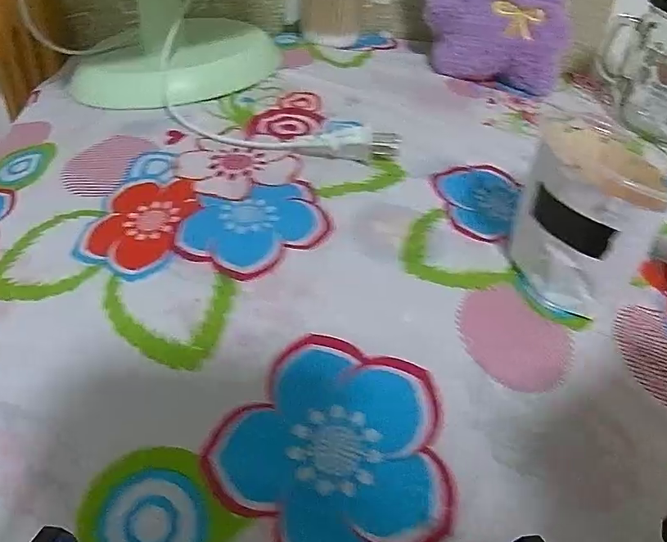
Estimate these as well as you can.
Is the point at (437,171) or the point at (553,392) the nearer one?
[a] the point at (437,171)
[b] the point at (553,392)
[b] the point at (553,392)
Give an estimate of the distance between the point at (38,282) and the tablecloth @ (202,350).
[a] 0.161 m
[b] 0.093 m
[b] 0.093 m
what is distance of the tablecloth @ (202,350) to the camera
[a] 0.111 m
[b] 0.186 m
[b] 0.186 m
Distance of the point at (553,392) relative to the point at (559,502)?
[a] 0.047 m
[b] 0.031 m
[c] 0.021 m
[a] 0.047 m
